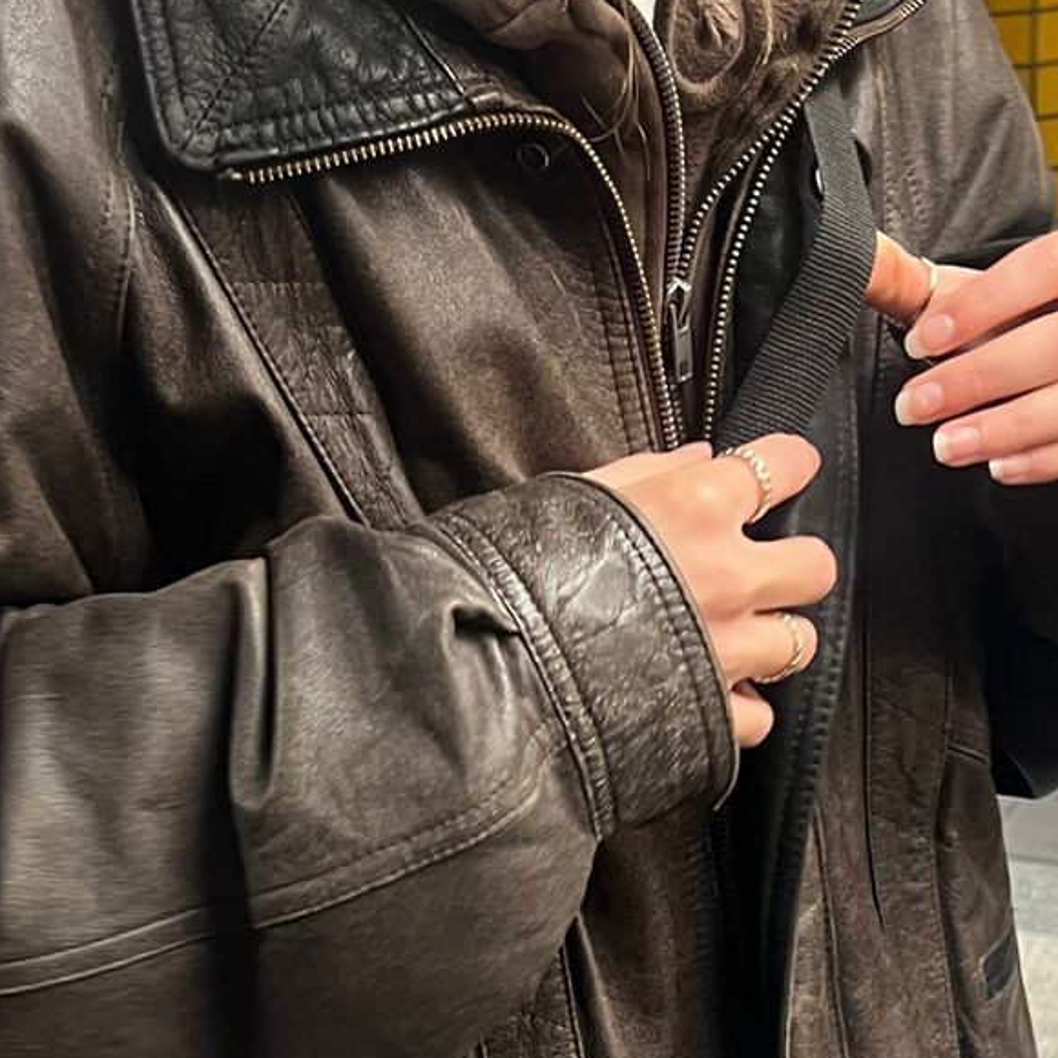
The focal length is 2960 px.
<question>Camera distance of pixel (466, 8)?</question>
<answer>Its depth is about 98.6 cm.</answer>
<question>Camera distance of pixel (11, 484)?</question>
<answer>Its depth is about 96.0 cm.</answer>
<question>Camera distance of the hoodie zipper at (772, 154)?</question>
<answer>Its depth is about 109.3 cm.</answer>
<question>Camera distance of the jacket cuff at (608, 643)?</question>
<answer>Its depth is about 95.2 cm.</answer>
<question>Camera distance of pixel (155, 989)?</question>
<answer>Its depth is about 92.4 cm.</answer>
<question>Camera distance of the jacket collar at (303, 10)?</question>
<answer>Its depth is about 98.5 cm.</answer>
